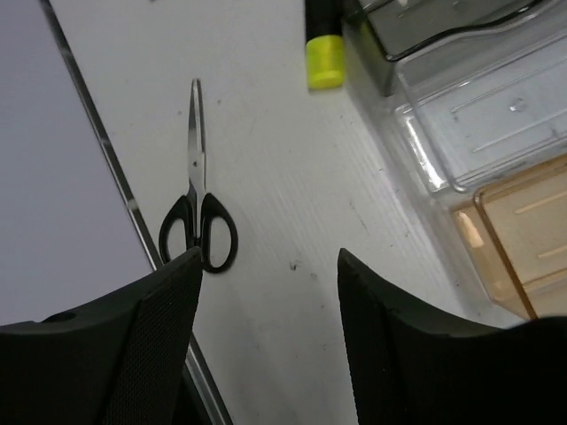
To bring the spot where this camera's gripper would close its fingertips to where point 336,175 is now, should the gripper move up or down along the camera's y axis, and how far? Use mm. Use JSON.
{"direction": "up", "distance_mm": 48}

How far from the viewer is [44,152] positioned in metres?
0.31

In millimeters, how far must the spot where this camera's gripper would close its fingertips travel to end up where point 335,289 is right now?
117

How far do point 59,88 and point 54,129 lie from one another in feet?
0.12

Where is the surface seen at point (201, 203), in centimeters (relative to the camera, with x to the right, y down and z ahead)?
(-6.5, -1.1, 27.3)

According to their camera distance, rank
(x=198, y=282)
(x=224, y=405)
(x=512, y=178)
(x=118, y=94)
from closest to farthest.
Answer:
1. (x=198, y=282)
2. (x=512, y=178)
3. (x=224, y=405)
4. (x=118, y=94)

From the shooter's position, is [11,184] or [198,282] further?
[11,184]

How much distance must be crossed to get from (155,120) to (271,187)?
117mm

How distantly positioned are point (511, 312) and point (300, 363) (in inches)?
5.81

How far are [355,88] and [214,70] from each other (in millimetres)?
115

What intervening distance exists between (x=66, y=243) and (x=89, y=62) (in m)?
0.16

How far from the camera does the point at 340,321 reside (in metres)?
0.25

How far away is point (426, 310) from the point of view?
8.5cm

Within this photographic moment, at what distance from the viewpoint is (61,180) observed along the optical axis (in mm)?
304

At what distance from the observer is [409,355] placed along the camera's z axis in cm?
6.2

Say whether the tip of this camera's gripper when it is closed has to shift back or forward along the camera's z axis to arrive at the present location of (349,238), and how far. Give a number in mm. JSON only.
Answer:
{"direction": "forward", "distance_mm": 102}

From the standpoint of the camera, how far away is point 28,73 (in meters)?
0.32

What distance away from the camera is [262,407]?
0.26m

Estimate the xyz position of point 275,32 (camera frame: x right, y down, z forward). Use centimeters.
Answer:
(-0.7, -14.6, 27.2)

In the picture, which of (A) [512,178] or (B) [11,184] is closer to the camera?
(A) [512,178]

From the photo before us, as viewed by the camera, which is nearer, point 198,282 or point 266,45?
point 198,282

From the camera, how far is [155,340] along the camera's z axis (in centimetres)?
9.2

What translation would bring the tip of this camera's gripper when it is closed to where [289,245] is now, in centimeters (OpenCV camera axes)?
(1.0, 0.4, 11.1)

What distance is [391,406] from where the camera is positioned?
0.243ft

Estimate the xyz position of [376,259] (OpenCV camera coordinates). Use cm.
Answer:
(6.6, 3.0, 24.7)

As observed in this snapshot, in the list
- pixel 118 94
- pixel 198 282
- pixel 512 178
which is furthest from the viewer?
pixel 118 94

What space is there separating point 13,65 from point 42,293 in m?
0.21
